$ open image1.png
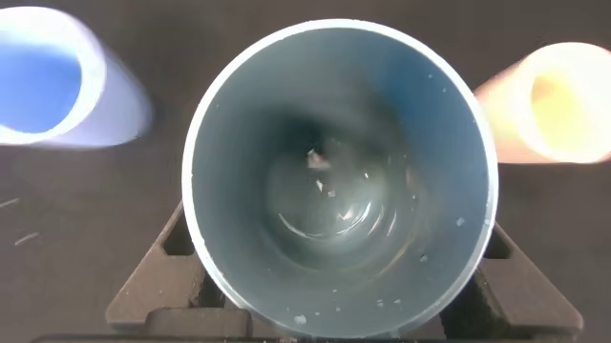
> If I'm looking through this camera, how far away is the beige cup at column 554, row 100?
9 in
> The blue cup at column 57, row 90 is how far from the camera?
9 in
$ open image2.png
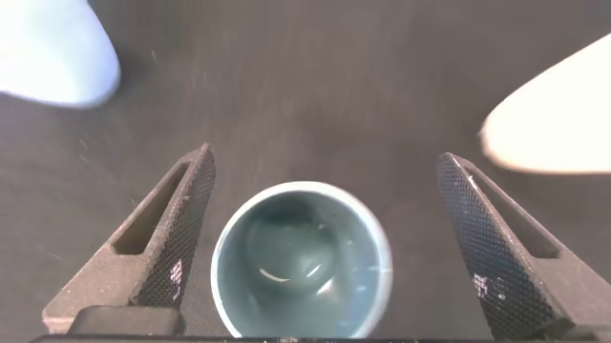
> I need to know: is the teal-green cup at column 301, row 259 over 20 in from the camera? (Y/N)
N
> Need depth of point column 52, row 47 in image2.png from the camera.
6 in
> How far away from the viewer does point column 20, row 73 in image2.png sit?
6 in
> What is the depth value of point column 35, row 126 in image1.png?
8 in
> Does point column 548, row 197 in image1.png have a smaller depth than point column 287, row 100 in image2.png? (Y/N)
N
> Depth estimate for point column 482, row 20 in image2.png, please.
11 in
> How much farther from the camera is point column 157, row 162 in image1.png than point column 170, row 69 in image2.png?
2 in
